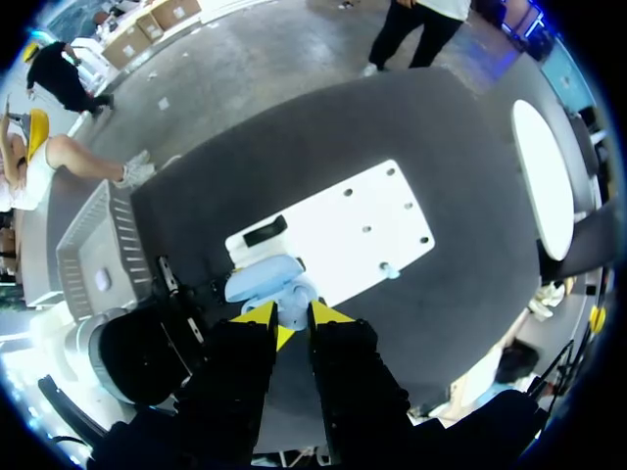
the case located at (266, 285) → point (456, 232) length: 0.341 m
the case located at (266, 285) observed depth: 0.111 m
point (295, 290) range from camera: 0.133 m
